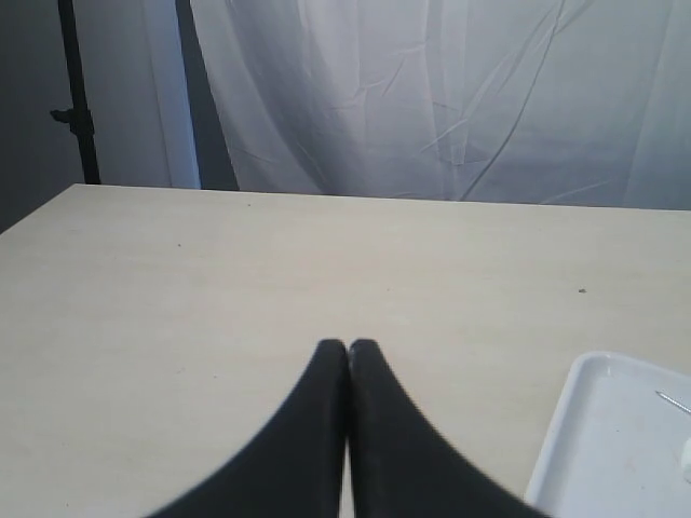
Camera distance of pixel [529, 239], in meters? Pixel [529, 239] sits about 0.595 m away.
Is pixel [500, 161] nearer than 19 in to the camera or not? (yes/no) no
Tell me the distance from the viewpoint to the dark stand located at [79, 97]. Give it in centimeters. Approximately 76.3 cm.
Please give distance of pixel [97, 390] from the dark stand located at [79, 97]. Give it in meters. Best guess: 0.525 m.
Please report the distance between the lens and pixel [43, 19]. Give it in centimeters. Roughly 85.9 cm.
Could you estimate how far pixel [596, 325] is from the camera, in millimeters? About 455 mm.
